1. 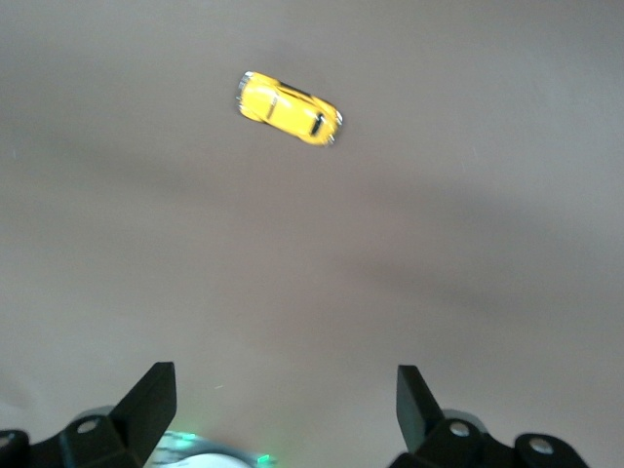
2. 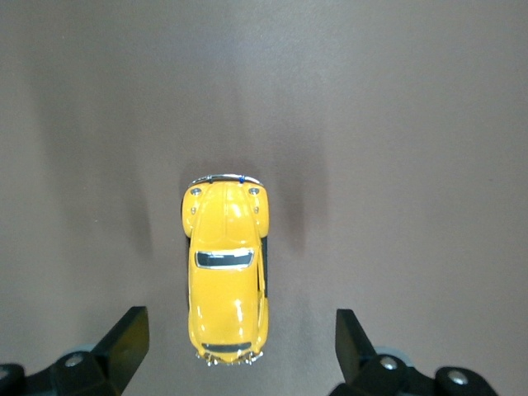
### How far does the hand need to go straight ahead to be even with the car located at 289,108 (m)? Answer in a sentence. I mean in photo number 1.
Only counting the approach direction, the car located at 289,108 is forward of the fingertip plane by 0.242 metres.

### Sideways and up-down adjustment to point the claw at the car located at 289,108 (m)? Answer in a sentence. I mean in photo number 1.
You point straight at the car located at 289,108 after moving 0.013 metres left and 0.163 metres up.

